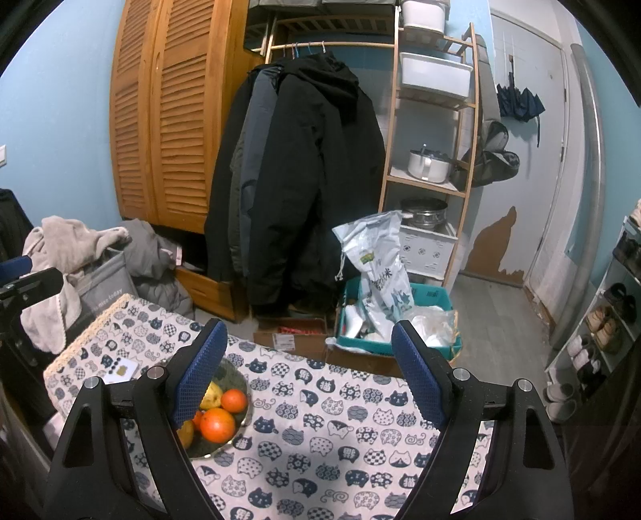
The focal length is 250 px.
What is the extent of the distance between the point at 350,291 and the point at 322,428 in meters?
0.461

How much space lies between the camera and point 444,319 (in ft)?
1.877

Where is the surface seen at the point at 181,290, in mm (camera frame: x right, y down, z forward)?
(-592, 146, 1025)

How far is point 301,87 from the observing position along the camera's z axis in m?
0.545

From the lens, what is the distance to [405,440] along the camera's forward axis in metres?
0.343

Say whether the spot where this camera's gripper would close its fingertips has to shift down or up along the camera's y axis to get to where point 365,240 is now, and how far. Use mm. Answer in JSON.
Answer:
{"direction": "up", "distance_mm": 82}

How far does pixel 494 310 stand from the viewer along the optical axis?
1199mm

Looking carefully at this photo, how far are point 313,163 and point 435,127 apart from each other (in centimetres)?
63.6

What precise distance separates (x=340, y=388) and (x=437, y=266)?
548 mm

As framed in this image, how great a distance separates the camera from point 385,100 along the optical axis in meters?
0.855

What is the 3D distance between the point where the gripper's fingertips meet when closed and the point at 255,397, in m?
0.378

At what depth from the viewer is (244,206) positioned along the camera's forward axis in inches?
25.79

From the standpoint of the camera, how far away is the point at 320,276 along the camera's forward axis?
2.449ft

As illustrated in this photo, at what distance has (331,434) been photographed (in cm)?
35.9

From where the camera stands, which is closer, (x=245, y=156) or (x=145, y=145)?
(x=245, y=156)

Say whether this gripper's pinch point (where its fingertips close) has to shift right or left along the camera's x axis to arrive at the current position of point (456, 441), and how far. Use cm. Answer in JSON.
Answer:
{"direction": "right", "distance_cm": 3.9}

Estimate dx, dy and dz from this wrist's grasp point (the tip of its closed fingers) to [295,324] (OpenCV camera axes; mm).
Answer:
(-59, 219, 807)

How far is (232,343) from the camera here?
0.518 meters

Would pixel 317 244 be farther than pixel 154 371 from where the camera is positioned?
Yes

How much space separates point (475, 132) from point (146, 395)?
89.5 centimetres

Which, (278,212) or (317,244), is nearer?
(278,212)

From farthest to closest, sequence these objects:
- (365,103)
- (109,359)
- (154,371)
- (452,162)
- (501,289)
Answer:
(501,289), (365,103), (452,162), (109,359), (154,371)

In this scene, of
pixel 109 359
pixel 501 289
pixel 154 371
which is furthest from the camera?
pixel 501 289

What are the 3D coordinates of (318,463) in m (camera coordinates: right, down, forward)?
(0.014, 0.342, 0.308)

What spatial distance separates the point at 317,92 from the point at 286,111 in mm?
110

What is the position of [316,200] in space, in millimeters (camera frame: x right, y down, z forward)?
(18, -157, 655)

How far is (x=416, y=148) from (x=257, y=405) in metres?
1.047
